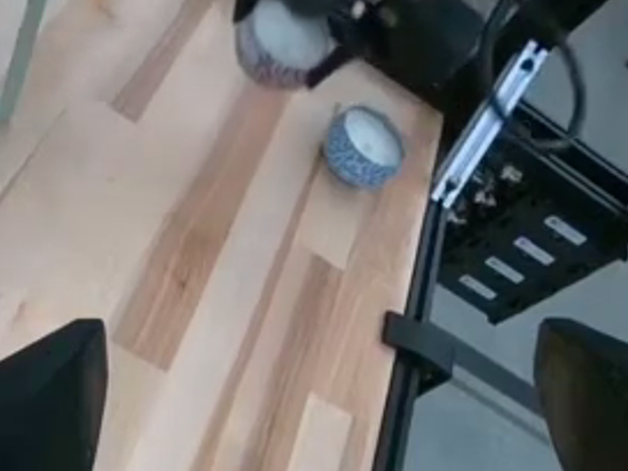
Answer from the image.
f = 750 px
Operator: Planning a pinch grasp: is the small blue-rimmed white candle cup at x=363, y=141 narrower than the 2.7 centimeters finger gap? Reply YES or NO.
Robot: NO.
